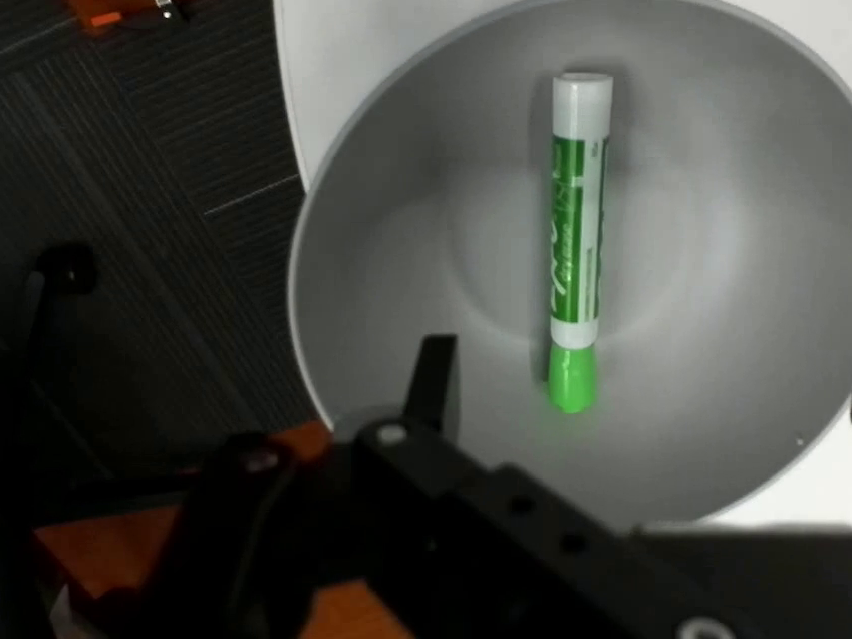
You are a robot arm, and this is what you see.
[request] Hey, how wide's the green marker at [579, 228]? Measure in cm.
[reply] approximately 1.6 centimeters
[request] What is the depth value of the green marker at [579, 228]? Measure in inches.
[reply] approximately 9.4 inches
